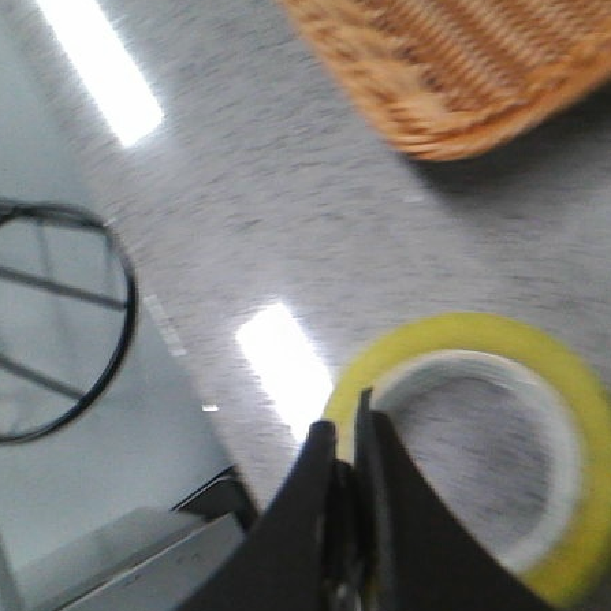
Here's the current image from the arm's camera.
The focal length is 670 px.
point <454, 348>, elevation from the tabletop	48 mm
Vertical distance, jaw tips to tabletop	175 mm
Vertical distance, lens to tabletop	294 mm
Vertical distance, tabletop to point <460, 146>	66 mm
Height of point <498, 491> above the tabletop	0 mm
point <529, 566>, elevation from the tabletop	47 mm
